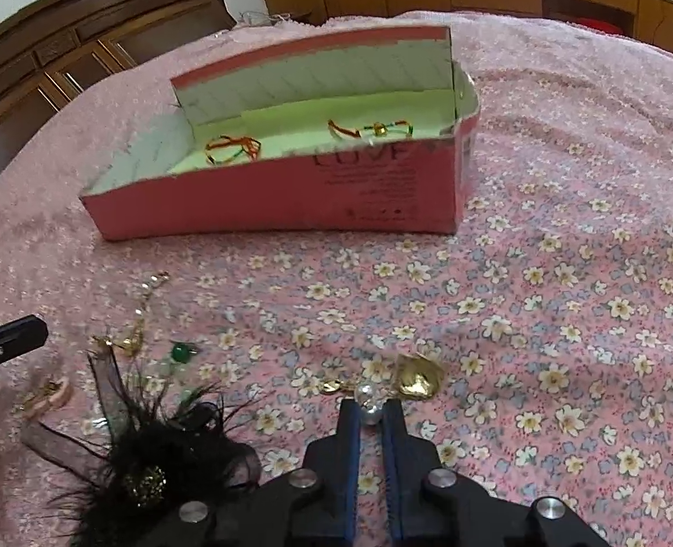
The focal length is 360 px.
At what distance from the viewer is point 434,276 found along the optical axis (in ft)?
0.497

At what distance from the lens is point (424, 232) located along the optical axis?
0.172m

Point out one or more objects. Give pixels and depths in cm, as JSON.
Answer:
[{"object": "black feathered hair clip", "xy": [158, 452], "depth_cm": 9.4}, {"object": "open pink box", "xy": [274, 196], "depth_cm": 17.5}, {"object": "pearl-and-gold earring", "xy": [370, 398], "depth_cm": 12.1}, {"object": "green-bead earring", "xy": [181, 353], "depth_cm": 15.5}]

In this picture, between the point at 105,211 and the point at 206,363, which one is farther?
the point at 105,211

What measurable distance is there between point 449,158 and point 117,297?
211 mm

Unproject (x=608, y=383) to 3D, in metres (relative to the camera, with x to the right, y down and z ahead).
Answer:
(0.097, 0.037, 0.096)

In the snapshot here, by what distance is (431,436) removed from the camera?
0.106 metres

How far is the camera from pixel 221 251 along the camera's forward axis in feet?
0.656

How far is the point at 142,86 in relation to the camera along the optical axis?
0.623m

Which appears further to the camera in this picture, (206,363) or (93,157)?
(93,157)

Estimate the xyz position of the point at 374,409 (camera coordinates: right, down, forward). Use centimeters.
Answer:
(1.3, 4.7, 11.7)

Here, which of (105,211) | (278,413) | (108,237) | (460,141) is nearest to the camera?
(278,413)

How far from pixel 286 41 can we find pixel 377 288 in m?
0.235

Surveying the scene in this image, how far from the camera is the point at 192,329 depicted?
16.5cm

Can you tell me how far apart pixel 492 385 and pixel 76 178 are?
58.7 centimetres

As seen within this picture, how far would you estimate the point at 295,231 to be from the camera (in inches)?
7.64

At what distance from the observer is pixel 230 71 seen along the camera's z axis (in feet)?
0.928

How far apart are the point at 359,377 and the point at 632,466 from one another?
0.107 metres
